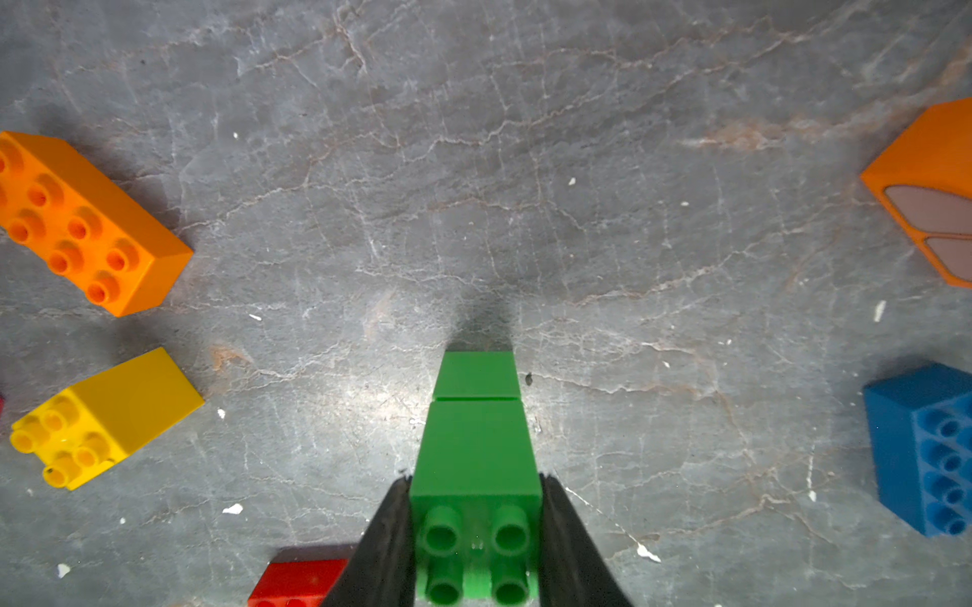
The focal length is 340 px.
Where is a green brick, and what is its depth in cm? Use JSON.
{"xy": [477, 494], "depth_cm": 8.1}
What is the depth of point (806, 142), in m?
0.131
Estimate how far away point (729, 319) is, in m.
0.149
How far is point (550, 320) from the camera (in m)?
0.151
